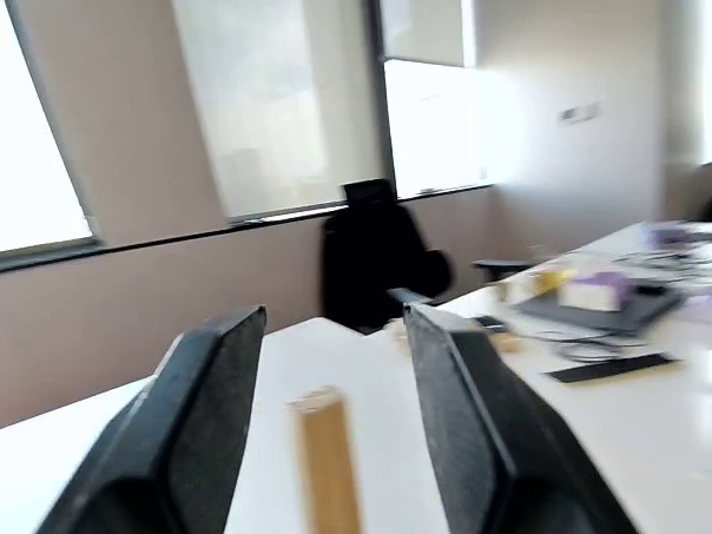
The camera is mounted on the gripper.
Is the separation between the point at column 373, row 48 and the camera under 12 ft? (yes/no)
Answer: Yes.
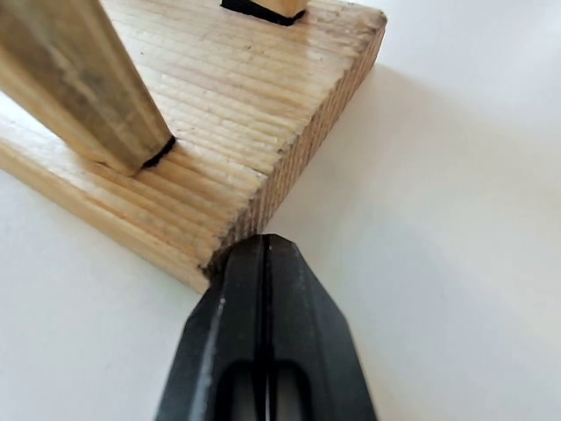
Is the separation between the point at column 315, row 152 and the camera under 0.2 ft? (yes/no)
Answer: No.
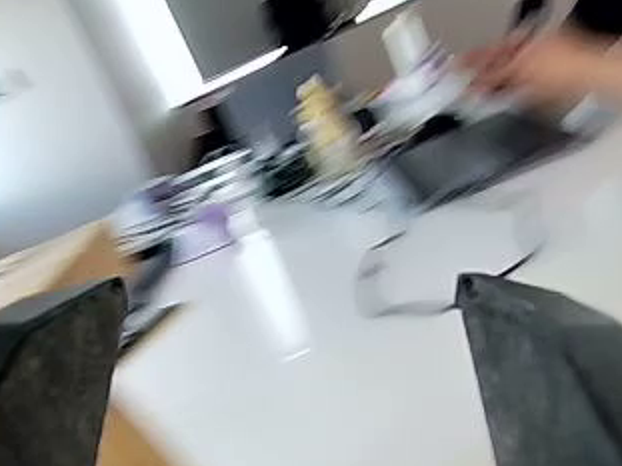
Is the separation between the point at column 595, row 409 and the camera under 0.09 ft? (yes/no)
Answer: No.
